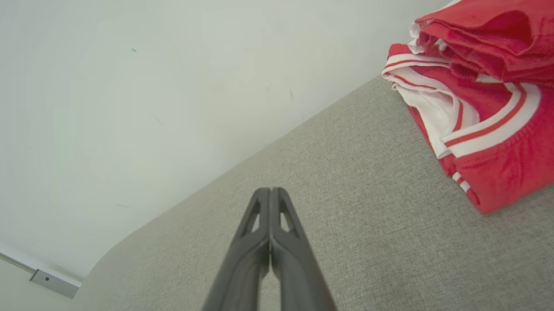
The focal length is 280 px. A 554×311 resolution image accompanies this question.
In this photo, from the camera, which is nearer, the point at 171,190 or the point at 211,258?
the point at 211,258

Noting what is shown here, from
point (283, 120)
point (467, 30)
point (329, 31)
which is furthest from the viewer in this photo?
point (283, 120)

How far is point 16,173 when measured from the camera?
69.3cm

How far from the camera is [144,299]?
33.9cm

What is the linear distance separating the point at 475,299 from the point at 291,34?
1.479 feet

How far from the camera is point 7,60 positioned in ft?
1.701

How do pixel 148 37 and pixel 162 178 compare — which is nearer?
pixel 148 37

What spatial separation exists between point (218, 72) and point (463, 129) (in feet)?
1.434

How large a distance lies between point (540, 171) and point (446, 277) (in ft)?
0.253

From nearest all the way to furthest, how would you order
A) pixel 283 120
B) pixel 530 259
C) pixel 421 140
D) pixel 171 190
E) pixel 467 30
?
pixel 530 259
pixel 467 30
pixel 421 140
pixel 283 120
pixel 171 190

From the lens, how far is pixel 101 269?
57.0cm

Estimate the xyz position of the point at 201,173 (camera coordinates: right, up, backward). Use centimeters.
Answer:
(-17.9, -4.3, -66.4)

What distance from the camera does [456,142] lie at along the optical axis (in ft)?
0.582

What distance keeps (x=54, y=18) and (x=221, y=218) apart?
46.4 cm

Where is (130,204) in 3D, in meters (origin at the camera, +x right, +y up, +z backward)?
(-0.389, -0.130, -0.737)

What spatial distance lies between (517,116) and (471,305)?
115mm

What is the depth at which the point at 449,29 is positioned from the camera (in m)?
0.198

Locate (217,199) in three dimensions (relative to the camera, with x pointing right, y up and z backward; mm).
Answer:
(-86, -64, -404)

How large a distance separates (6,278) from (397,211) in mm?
1157

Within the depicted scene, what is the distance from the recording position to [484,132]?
0.556 ft

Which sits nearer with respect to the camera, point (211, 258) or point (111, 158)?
point (211, 258)

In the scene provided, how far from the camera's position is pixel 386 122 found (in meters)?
0.284

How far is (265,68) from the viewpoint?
0.518 m
